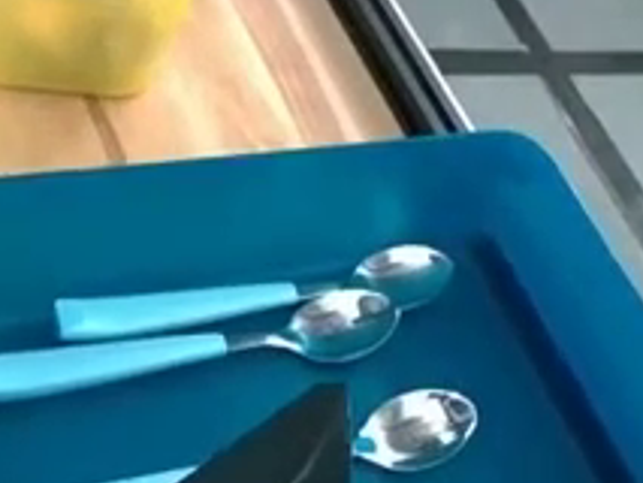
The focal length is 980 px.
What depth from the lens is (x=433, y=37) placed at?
1.940 metres

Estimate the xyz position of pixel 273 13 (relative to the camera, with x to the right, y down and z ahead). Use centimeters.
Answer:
(-2.2, -11.2, 49.6)

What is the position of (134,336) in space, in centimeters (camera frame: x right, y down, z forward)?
(-6.4, 3.3, 35.5)

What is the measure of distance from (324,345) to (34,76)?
0.523 feet

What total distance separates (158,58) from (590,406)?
225mm

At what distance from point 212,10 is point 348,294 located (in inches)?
7.05

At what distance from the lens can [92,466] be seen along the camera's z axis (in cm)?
32.5

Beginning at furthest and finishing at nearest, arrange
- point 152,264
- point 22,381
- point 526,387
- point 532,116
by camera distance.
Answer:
1. point 532,116
2. point 526,387
3. point 152,264
4. point 22,381

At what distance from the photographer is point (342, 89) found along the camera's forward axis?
47.7cm

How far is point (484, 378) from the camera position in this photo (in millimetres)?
388

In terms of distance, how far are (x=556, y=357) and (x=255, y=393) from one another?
0.406 ft

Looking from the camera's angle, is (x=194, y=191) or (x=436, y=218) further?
(x=436, y=218)

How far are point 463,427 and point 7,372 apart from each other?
0.155 metres

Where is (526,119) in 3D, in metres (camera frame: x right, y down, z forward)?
(0.397, -0.236, 1.869)

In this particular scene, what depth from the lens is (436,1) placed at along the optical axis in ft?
6.633

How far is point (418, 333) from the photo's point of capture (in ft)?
1.289

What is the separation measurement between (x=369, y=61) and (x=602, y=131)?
153.6 cm

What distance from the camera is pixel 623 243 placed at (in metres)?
1.737

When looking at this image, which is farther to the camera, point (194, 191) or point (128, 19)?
point (128, 19)

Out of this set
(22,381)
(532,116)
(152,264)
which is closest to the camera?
(22,381)

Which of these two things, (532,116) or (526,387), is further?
(532,116)

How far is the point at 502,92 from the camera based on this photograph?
189.9 cm

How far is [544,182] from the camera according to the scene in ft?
1.273
